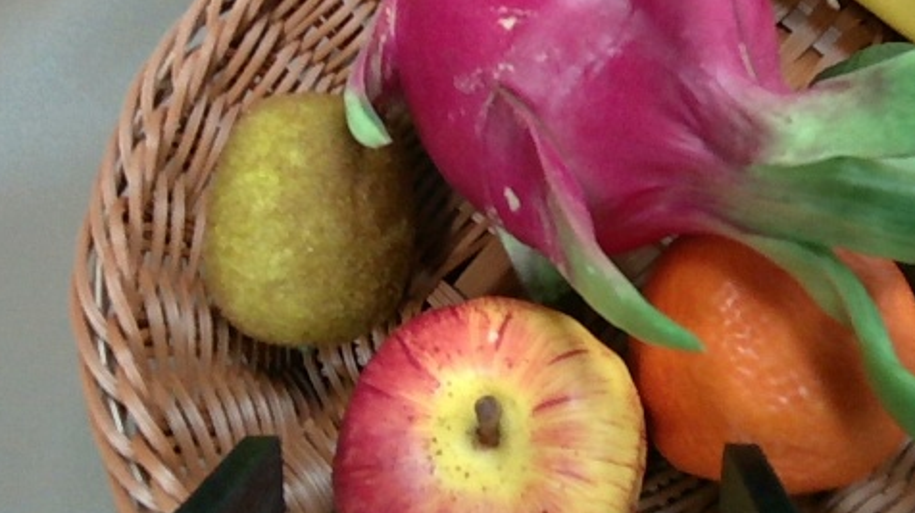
To line the gripper up with the orange, it needs to move 0.060 m to the right.
The Euclidean distance from the gripper fingertips to the apple is 0.010 m.
The image puts the orange at a depth of 0.161 m.
